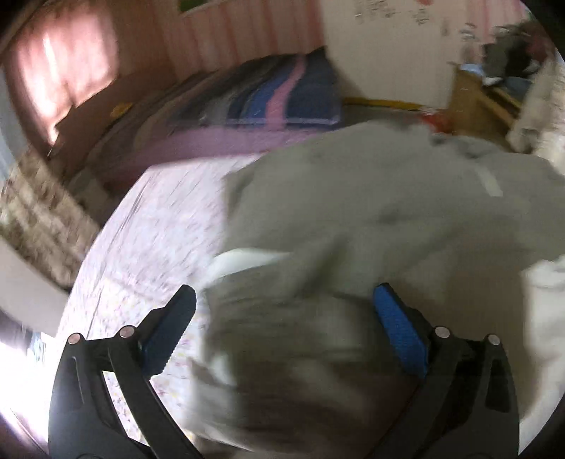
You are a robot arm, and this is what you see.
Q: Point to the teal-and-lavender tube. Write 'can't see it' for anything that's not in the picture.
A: can't see it
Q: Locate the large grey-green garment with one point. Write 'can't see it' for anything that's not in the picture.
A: (353,198)
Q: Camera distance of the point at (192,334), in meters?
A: About 0.135 meters
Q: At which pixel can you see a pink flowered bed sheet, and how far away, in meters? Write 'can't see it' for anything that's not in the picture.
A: (148,230), 0.211 meters
